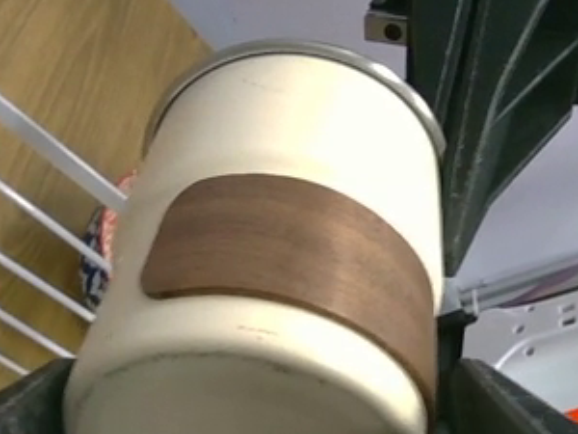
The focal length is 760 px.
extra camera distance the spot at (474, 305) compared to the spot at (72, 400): 706 mm
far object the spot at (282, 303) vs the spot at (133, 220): the spot at (133, 220)
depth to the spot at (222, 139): 150 mm
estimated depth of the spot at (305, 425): 119 mm
